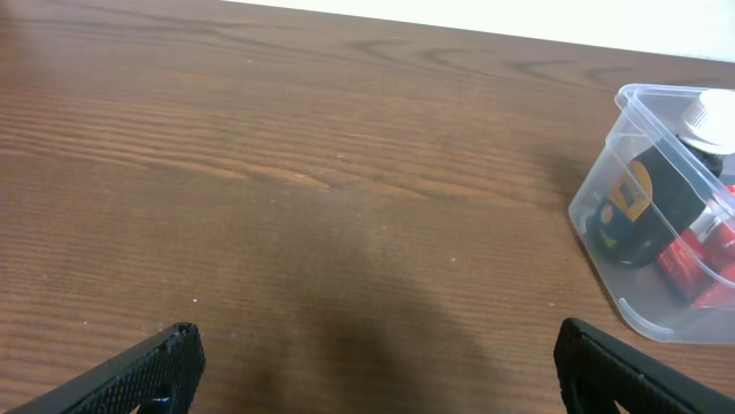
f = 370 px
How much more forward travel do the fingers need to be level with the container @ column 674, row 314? 8.4 cm more.
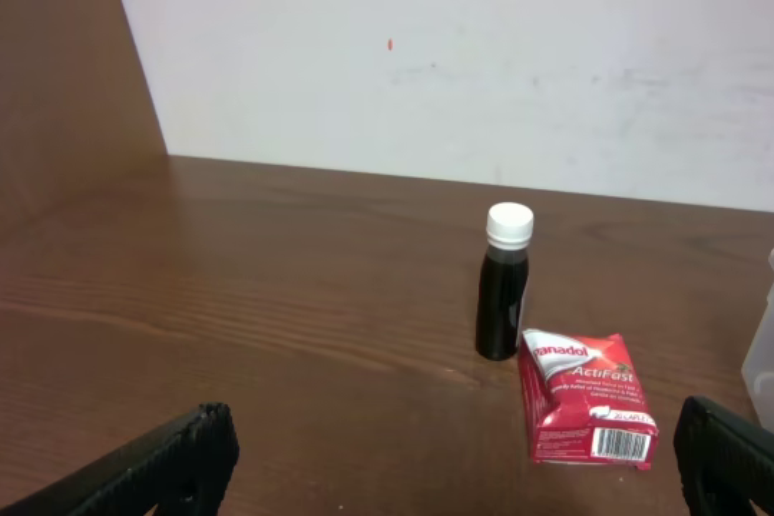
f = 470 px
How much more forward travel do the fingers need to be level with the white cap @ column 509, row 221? 20.7 cm more.
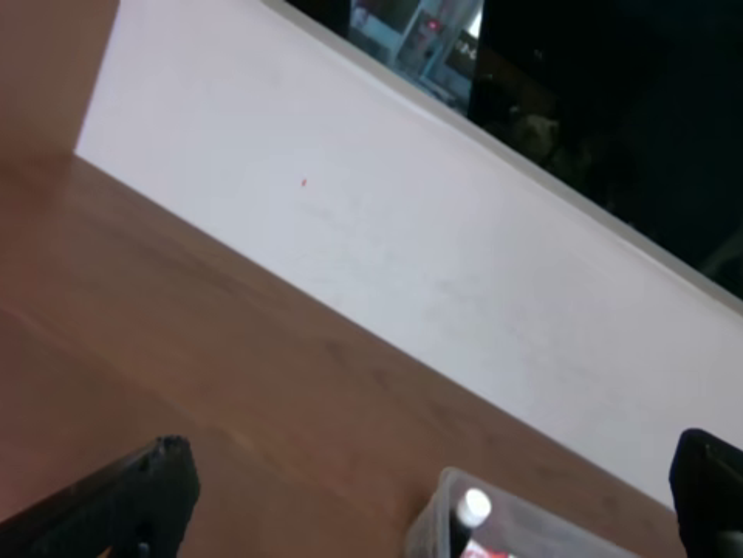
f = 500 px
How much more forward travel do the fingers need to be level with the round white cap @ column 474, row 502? 27.5 cm more.
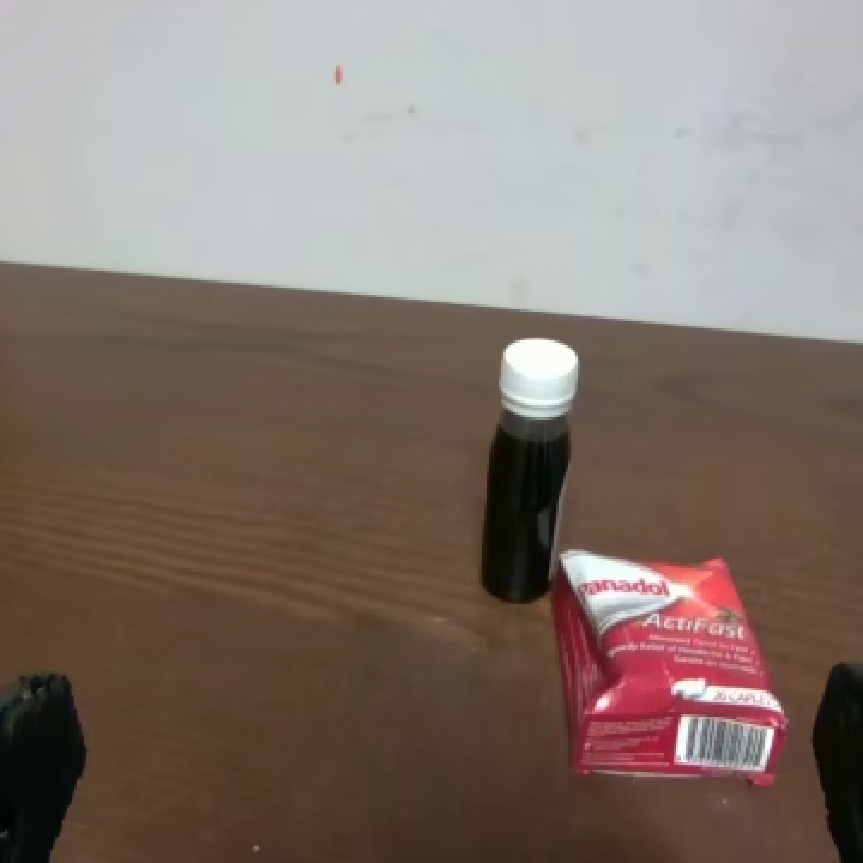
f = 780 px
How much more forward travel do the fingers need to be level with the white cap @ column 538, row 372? 20.7 cm more.
